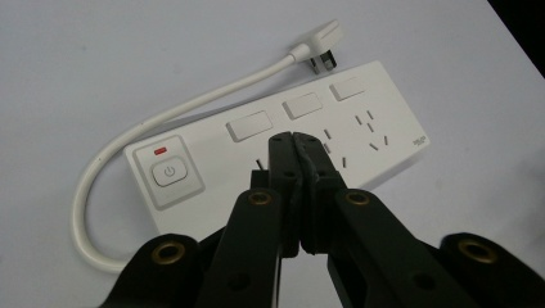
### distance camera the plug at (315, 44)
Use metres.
The plug at (315, 44) sits about 0.217 m away.

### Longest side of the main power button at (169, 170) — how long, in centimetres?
I'd say 1.8 cm.

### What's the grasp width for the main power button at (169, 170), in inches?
About 0.5 in.

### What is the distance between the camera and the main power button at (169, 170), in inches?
6.3 in.

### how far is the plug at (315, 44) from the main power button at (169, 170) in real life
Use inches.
Roughly 5.7 in in a straight line.

